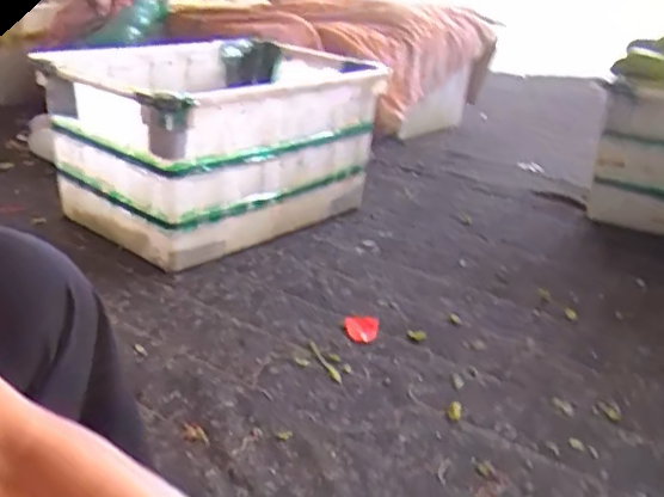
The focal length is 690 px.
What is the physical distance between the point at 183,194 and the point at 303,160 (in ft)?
1.122

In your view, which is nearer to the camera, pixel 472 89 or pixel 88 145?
pixel 88 145

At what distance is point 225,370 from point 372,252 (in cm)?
54.6

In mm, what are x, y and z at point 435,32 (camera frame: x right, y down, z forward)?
(365, -762, 2454)

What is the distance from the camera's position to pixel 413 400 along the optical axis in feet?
3.515

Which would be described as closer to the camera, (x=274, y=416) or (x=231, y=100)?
(x=274, y=416)

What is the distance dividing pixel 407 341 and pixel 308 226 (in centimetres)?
49.7

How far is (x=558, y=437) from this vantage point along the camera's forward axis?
3.351 feet

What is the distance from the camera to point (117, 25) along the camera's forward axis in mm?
2357

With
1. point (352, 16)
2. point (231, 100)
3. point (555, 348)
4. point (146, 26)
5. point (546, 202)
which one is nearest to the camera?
point (555, 348)

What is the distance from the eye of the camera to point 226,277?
1.389 metres

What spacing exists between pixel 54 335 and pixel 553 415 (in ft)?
2.780

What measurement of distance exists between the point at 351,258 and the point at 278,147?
0.288 meters

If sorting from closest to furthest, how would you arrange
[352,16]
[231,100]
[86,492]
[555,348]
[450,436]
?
[86,492], [450,436], [555,348], [231,100], [352,16]

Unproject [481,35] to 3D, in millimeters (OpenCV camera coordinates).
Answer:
(572, -814, 2652)

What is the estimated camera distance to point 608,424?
1.056 meters

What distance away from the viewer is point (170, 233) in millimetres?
1329

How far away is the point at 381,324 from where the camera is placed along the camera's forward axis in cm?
128.5

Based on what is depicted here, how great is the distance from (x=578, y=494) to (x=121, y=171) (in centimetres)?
101.7

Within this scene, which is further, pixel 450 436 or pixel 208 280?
pixel 208 280

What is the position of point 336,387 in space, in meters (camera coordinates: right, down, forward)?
(0.007, 0.217, 1.082)

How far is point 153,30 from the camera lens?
2.298 m

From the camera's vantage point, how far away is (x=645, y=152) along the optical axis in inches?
65.62
